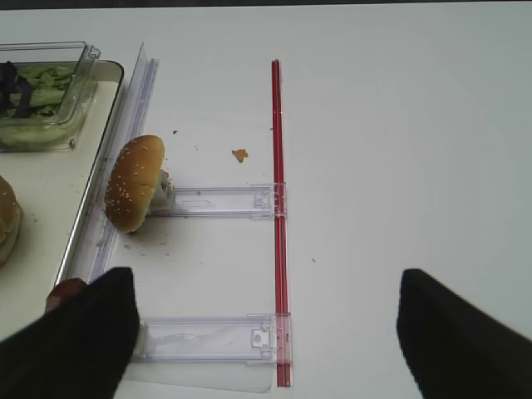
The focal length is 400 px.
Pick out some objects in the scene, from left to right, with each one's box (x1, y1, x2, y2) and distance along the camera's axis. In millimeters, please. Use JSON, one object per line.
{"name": "sesame burger bun", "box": [0, 176, 22, 267], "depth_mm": 359}
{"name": "clear plastic container", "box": [0, 42, 100, 151], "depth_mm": 487}
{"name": "metal tray", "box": [0, 62, 124, 339], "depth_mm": 416}
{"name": "green lettuce", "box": [0, 64, 87, 150], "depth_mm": 485}
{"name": "sesame burger bun", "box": [106, 135, 165, 233], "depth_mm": 325}
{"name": "brown crumb", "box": [232, 149, 249, 163], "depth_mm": 445}
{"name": "red strip", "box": [272, 60, 291, 387], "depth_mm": 309}

